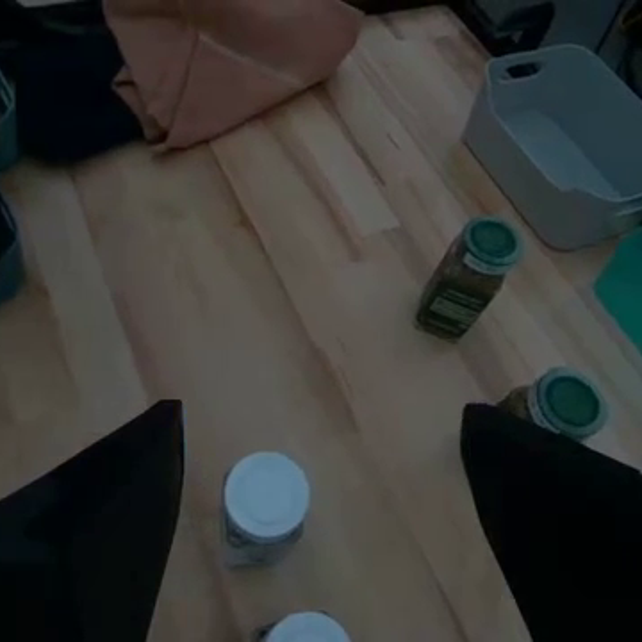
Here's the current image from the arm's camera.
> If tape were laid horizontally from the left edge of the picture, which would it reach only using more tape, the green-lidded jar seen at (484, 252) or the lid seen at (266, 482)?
The green-lidded jar.
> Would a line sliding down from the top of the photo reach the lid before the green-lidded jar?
No.
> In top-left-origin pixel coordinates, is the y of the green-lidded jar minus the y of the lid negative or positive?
Negative.
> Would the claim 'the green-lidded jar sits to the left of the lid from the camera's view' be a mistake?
Yes.
